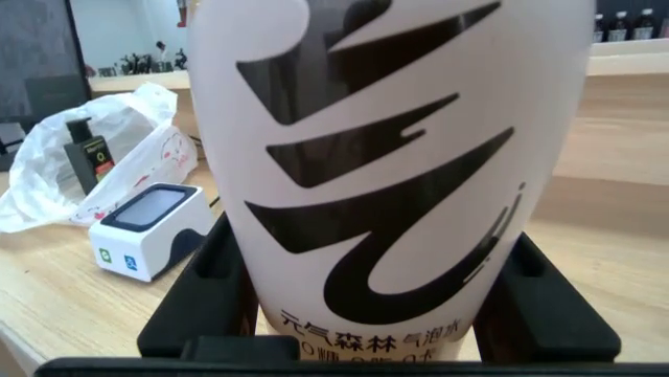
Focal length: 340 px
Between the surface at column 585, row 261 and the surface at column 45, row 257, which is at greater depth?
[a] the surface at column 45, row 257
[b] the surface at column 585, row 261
[a]
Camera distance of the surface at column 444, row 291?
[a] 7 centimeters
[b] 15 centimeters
[a]
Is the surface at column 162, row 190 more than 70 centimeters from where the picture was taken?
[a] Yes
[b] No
[b]
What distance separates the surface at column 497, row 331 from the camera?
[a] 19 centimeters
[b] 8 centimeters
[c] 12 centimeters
[b]
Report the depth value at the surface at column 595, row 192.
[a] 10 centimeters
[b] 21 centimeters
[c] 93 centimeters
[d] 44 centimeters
[d]
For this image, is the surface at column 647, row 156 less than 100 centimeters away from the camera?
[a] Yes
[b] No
[a]
